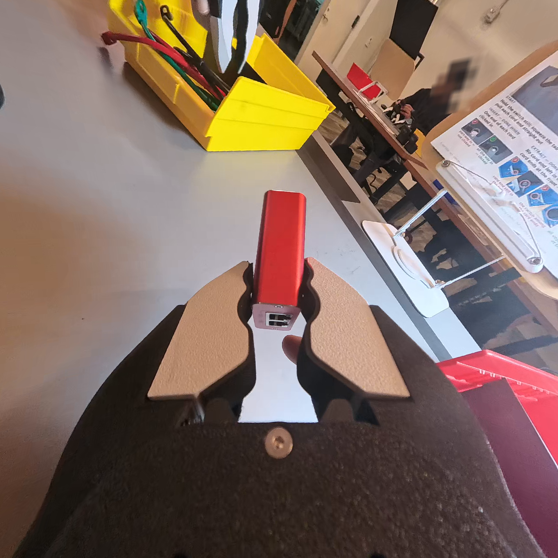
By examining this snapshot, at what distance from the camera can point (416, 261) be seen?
53.0cm

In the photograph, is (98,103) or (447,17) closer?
(98,103)

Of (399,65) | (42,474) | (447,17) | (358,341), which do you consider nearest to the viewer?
(358,341)

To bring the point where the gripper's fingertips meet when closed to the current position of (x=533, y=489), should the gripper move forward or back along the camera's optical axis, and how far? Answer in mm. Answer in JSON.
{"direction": "forward", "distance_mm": 72}

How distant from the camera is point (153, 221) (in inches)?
8.63

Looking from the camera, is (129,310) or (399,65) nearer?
(129,310)

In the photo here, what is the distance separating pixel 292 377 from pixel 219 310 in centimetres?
14.6

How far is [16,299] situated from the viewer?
140mm

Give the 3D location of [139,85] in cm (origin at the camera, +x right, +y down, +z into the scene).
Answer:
(-19.3, -26.8, 32.4)

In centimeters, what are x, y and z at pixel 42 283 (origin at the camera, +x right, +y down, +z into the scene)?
(-15.2, 0.3, 15.0)

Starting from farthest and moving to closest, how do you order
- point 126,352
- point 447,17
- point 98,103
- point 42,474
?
point 447,17, point 98,103, point 126,352, point 42,474

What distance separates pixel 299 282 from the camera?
10.7 cm

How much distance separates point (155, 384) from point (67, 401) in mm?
111

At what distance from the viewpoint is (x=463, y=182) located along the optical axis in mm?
361

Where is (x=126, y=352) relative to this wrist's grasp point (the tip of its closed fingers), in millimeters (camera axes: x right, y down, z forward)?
(-100, 57, 11)

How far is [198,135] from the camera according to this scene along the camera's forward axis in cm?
31.5

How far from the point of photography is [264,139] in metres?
0.391

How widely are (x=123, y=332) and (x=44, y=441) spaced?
0.063 metres

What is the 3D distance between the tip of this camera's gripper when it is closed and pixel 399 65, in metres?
2.223

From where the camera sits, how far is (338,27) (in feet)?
13.676

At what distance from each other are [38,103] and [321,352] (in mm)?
338

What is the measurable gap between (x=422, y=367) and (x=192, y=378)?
0.067 metres

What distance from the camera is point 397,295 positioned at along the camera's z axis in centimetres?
40.4

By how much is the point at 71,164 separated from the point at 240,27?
28.3 centimetres

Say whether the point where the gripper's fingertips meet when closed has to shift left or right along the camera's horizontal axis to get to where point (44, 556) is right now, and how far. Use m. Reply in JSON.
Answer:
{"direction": "left", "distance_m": 0.036}

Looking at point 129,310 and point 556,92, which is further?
point 556,92

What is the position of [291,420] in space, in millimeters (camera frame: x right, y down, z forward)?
(10, 115, 190)
